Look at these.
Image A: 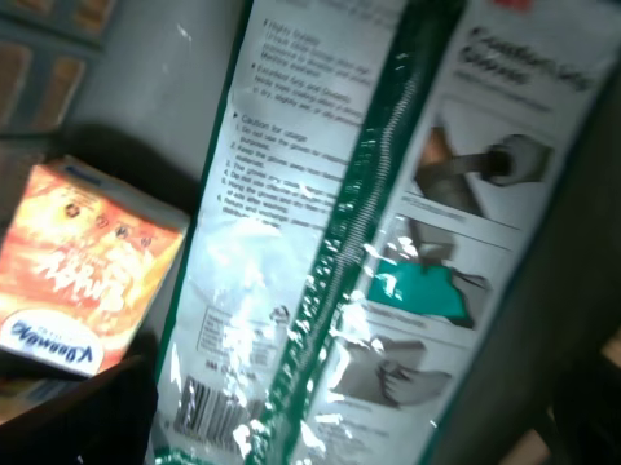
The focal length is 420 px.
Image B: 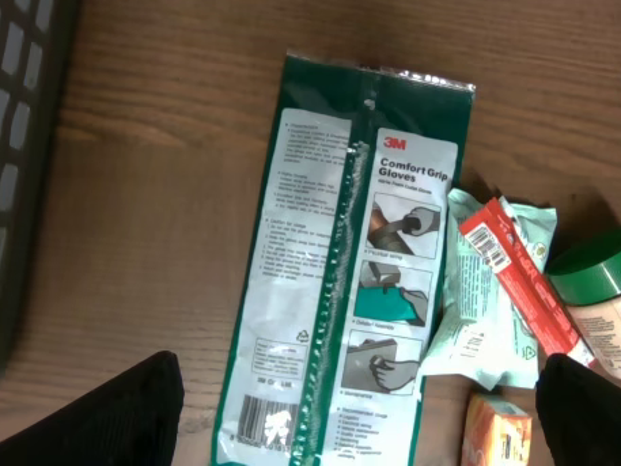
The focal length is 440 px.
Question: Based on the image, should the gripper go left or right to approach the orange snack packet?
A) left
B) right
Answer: B)

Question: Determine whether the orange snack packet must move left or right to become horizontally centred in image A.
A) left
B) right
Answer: B)

